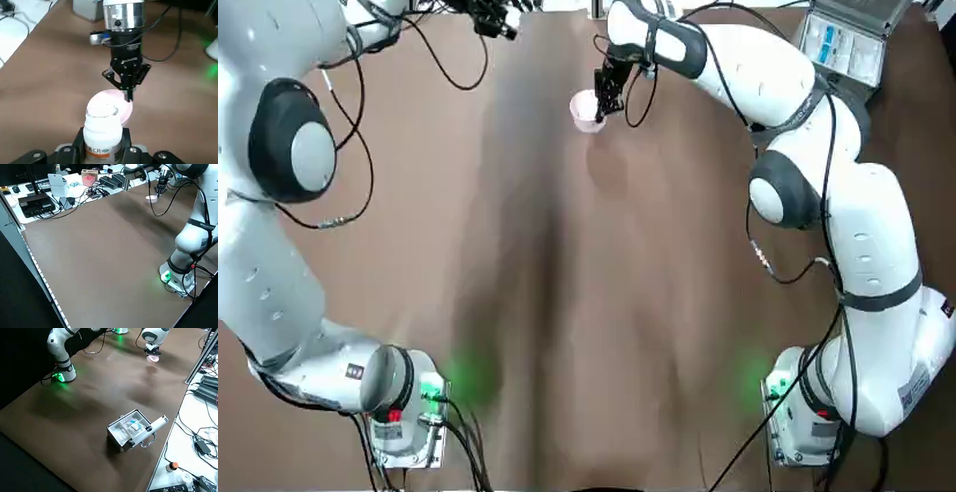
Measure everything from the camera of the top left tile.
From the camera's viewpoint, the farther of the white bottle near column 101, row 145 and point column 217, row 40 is point column 217, row 40.
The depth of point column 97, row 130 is 4.8 inches.
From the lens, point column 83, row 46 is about 30.8 inches away.
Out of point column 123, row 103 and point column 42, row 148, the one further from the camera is point column 123, row 103.
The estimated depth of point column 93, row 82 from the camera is 25.0 inches.
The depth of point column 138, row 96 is 24.5 inches.
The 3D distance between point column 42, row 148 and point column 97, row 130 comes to 15.2 inches.
